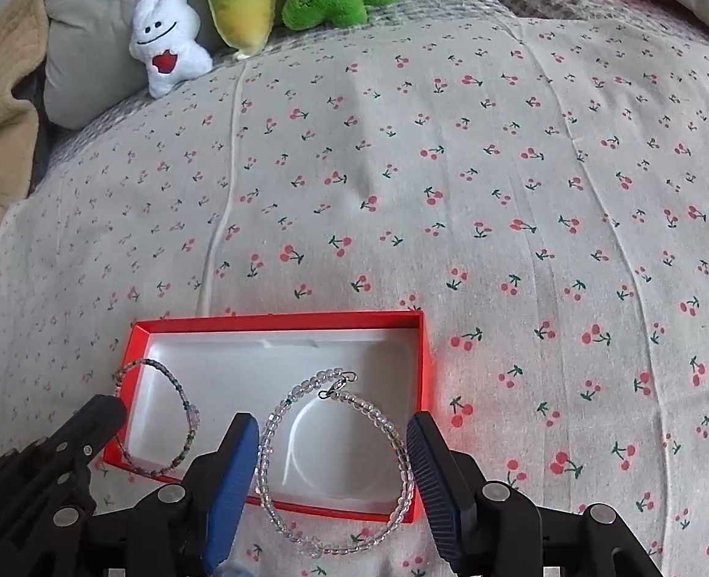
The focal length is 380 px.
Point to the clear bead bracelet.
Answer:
(333, 385)

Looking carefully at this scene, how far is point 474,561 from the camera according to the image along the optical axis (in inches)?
2.39

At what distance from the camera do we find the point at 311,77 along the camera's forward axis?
12.29 inches

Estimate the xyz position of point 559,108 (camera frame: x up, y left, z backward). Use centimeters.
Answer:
(15.2, -16.9, -25.1)

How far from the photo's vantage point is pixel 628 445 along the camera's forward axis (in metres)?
0.14

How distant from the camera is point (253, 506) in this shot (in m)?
0.18

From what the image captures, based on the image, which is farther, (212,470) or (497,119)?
(497,119)

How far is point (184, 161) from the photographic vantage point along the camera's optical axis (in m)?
0.33

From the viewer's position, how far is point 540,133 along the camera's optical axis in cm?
25.0

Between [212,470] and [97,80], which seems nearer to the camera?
[212,470]

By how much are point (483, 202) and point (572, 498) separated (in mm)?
187

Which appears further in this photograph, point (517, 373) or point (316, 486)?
point (517, 373)

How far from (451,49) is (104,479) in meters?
0.46

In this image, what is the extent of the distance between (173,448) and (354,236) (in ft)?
0.56

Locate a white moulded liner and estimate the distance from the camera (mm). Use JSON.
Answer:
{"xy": [223, 361], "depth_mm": 194}

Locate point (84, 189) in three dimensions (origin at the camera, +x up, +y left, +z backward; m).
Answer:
(0.134, 0.335, -0.372)

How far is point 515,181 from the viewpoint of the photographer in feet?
0.79

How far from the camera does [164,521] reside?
0.195ft

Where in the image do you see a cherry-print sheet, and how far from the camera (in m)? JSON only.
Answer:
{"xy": [546, 202], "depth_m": 0.227}

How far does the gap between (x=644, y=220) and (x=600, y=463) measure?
0.536 feet

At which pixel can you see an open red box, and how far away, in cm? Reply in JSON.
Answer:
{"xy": [420, 379], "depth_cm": 14.7}
